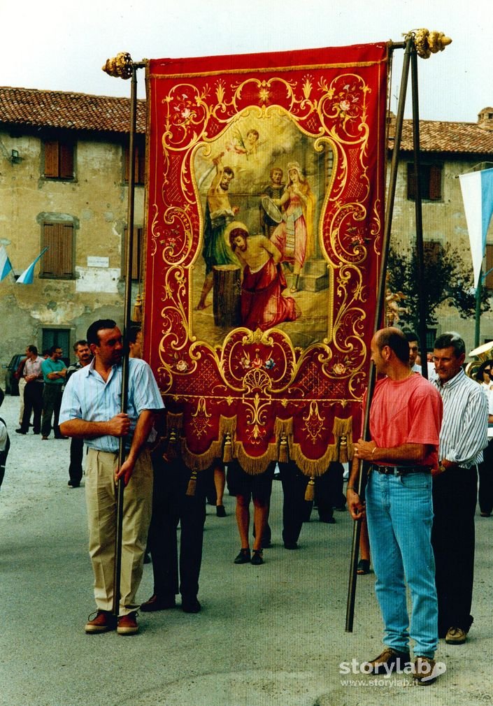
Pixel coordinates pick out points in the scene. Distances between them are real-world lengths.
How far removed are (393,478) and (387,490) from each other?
0.08 meters

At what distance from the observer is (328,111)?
606cm

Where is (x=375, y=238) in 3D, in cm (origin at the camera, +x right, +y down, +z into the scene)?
(80, -70, 608)

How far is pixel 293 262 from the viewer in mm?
6156

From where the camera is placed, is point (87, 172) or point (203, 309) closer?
point (203, 309)

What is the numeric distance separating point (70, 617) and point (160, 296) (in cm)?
211

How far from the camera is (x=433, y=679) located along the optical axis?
16.3ft

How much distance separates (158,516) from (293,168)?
2450 mm

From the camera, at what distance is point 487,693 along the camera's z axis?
4766mm

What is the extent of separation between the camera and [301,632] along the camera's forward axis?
5.84 meters

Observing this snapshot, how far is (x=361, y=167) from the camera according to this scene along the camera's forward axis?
602cm

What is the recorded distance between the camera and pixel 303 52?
20.1ft

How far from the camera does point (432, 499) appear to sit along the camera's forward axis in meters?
5.64

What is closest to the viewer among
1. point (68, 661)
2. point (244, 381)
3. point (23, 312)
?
point (68, 661)

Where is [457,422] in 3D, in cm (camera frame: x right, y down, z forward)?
(126, 42, 591)

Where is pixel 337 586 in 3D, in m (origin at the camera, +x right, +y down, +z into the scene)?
(0.65, 1.68, 7.07)

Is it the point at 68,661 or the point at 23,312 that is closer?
the point at 68,661

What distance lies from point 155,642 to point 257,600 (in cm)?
115

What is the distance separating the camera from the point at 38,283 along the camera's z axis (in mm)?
33812

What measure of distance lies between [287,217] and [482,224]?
10.3 m

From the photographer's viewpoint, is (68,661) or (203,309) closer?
(68,661)

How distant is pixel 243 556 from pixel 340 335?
2497mm

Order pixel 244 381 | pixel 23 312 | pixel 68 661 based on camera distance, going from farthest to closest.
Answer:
pixel 23 312
pixel 244 381
pixel 68 661
